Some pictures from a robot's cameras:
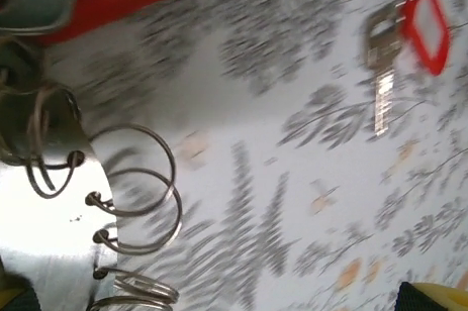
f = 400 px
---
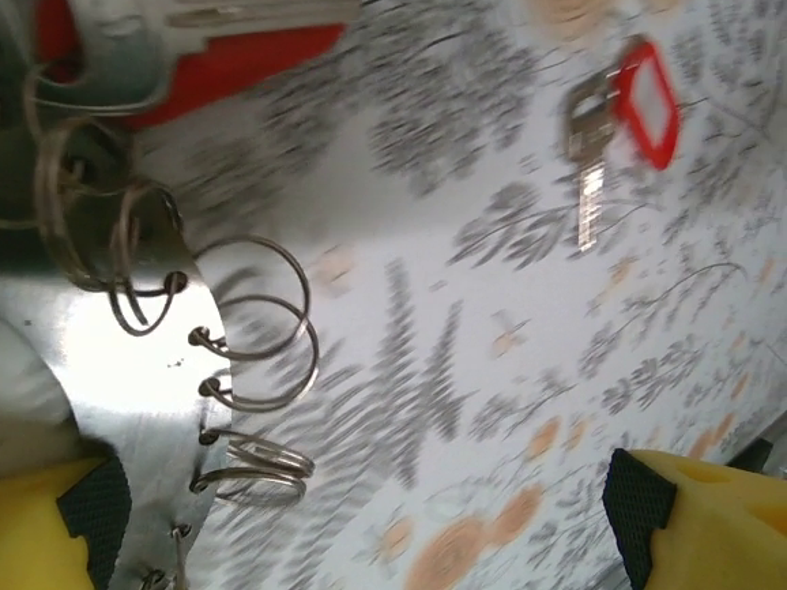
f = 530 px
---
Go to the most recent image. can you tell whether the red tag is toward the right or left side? Right.
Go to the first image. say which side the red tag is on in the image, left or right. Right.
